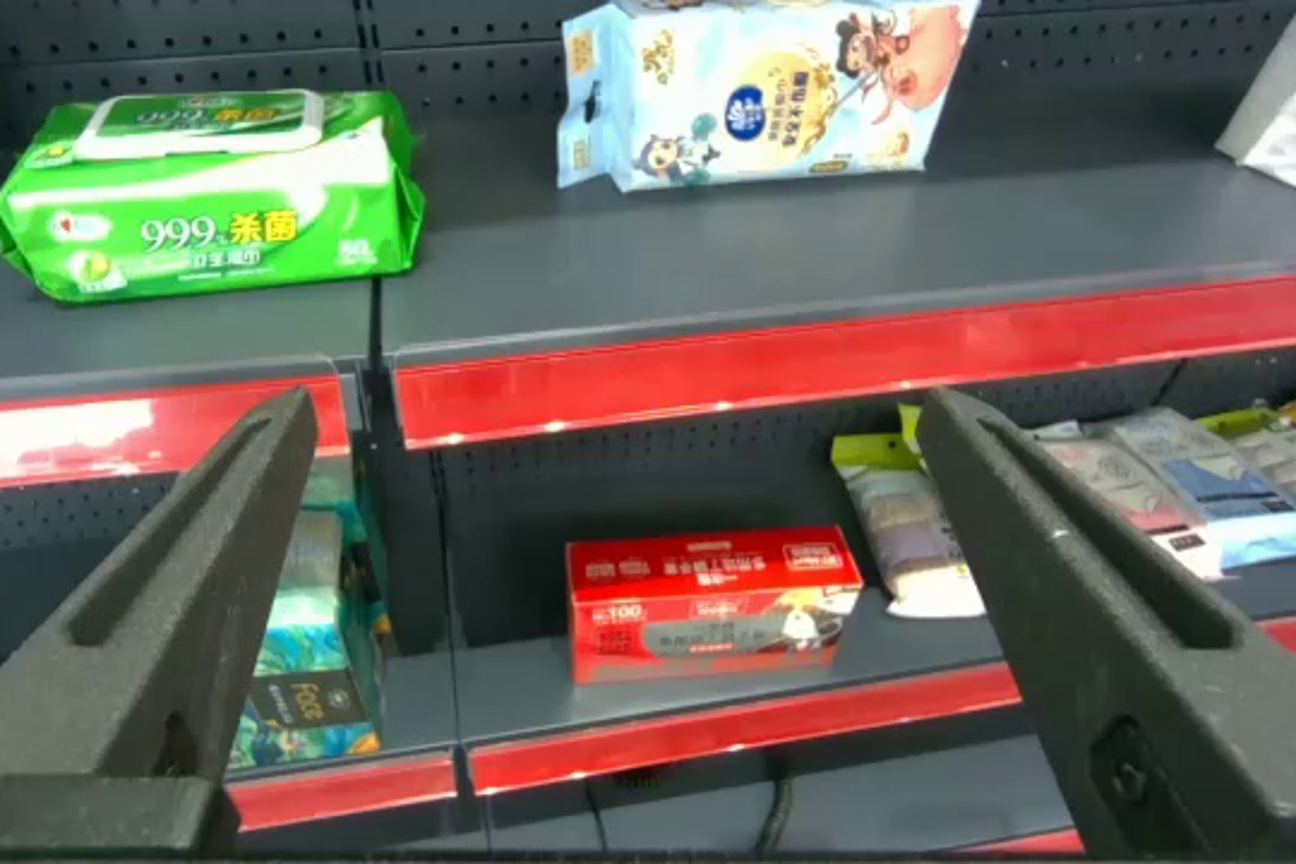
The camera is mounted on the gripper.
the red box near (x=714, y=601) major axis length	23.6 cm
distance the cartoon-printed tissue pack near (x=757, y=92) to the green wipes pack near (x=205, y=193)	31.3 cm
